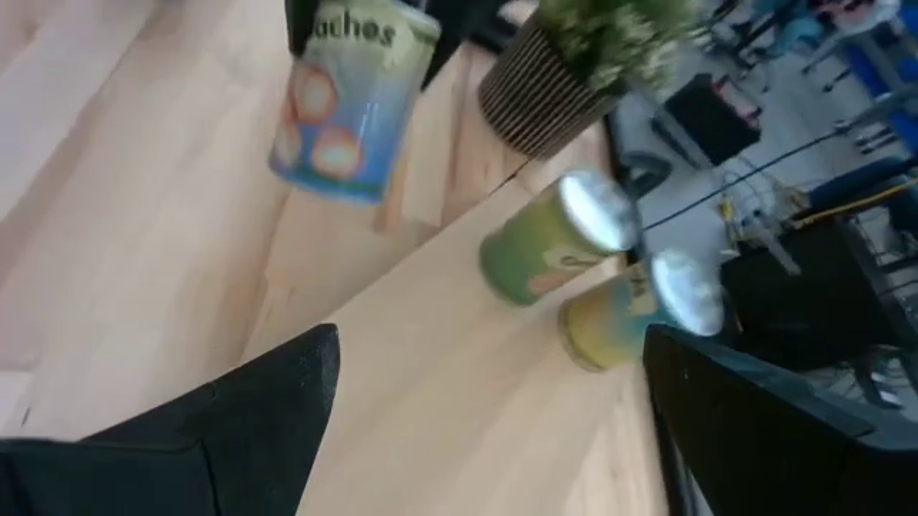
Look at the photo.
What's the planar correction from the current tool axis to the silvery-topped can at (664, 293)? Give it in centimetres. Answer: right 13.0 cm, then down 7.4 cm
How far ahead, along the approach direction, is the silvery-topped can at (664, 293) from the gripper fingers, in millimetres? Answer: 188 mm
